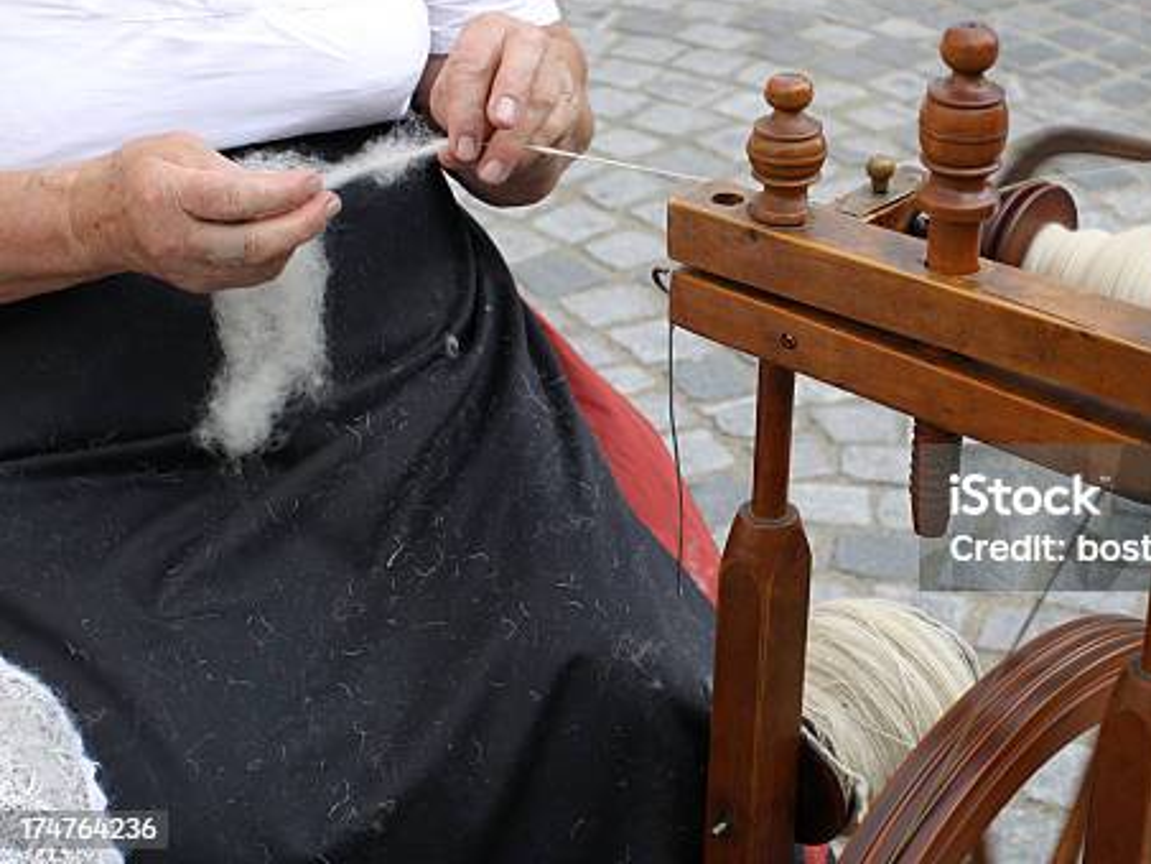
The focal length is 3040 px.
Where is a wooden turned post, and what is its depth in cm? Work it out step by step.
Pixel: (956, 223)
Opposite edges: (925, 533), (971, 24)
Size in the image = sqrt((971 - 925)^2 + (533 - 24)^2) = 511 px
Real size: about 24.0 cm
Distance from the camera = focal length * real size / size in the image = 3040 * 24.0 / 511 = 142.8 cm
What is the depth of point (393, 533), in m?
1.69
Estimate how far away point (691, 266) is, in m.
1.54
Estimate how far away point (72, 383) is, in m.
1.64
